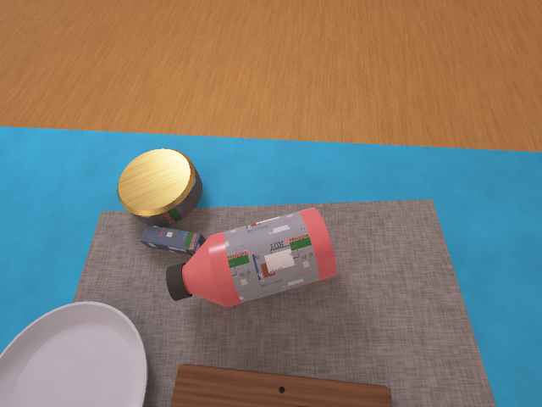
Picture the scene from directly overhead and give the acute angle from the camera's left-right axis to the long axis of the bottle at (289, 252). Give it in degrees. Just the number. 15
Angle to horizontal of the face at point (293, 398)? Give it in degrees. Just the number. 0
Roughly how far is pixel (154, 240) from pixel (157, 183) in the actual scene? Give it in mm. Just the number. 59
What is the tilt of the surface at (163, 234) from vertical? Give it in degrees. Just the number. 90
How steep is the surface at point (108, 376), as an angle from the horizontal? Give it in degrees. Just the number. 0
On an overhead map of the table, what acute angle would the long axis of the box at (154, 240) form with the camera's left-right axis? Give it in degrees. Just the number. 12
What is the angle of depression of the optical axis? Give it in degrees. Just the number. 62
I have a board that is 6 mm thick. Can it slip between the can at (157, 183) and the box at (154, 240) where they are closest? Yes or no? No
